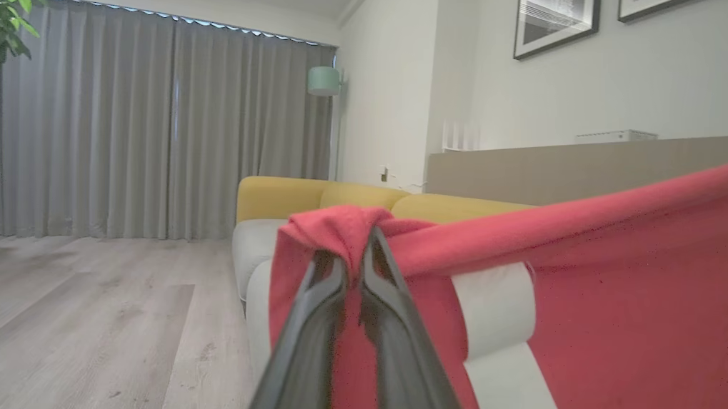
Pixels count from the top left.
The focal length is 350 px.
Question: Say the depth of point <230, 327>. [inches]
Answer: Maybe 60.6 inches.

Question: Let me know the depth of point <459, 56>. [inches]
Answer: Roughly 76.9 inches from the viewpoint.

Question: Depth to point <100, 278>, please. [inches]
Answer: The depth is 77.7 inches.

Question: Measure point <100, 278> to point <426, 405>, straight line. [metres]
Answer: It's about 2.511 metres.

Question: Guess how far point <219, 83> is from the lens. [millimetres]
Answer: Roughly 3229 millimetres.

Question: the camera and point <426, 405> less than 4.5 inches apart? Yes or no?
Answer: Yes

